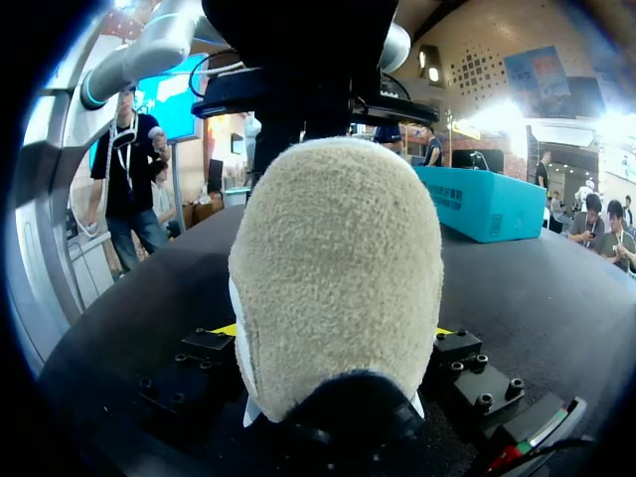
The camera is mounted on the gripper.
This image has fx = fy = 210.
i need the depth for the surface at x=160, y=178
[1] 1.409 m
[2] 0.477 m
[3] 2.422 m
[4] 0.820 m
1
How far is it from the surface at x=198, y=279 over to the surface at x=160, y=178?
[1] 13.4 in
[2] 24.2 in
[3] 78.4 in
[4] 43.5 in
3
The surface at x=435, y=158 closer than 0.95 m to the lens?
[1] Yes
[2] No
2
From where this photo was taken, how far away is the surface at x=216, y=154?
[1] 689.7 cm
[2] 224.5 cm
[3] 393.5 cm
3
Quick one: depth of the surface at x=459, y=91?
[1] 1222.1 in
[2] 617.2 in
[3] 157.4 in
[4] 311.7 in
3
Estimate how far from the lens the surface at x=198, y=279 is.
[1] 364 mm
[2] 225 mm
2
